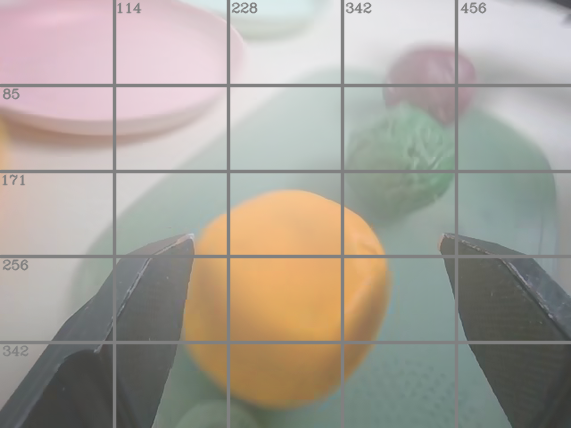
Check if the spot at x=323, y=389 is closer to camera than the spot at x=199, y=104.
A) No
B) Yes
B
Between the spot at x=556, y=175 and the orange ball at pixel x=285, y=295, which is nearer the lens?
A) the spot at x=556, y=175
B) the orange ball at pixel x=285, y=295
B
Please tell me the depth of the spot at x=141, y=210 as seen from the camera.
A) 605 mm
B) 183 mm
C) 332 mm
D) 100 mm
B
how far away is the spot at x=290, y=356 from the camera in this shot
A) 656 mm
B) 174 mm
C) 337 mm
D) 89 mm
D
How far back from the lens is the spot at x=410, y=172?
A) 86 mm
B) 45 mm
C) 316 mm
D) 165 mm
D
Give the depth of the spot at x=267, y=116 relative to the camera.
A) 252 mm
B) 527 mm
A
